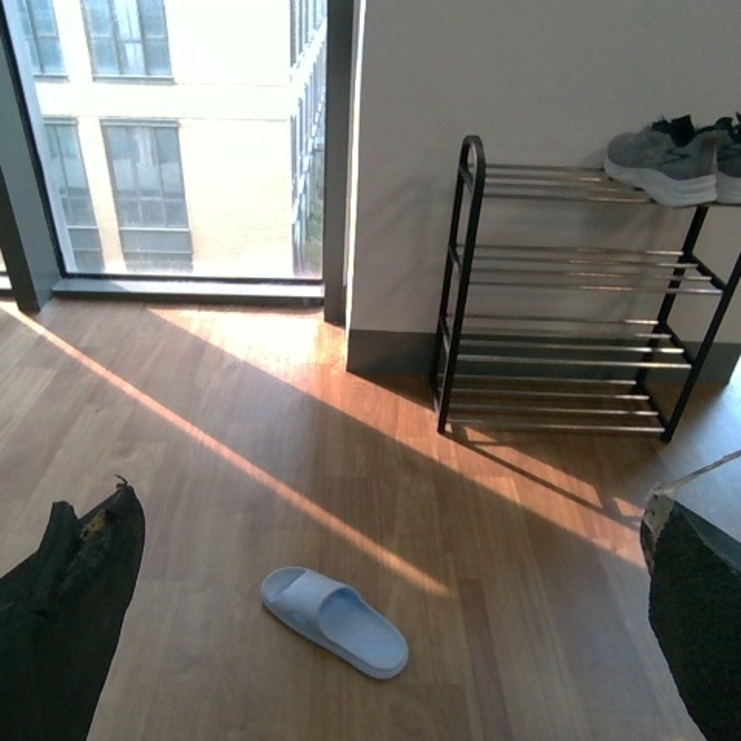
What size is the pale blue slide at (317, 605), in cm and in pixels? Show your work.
Actual size ≈ 22.4 cm
Endpoints: (268, 576), (407, 660)
Size in the image = √((407 - 268)² + (660 - 576)²) = 162 px
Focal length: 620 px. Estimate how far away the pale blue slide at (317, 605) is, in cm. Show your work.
Depth = focal length · actual size / size in the image = 620 · 22.4 / 162 = 85.7 cm
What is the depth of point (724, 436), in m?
1.150
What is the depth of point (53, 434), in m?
1.189
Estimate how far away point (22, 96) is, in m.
1.404
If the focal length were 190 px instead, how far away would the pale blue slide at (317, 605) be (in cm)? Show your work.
Depth = focal length · actual size / size in the image = 190 · 22.4 / 162 = 26.3 cm
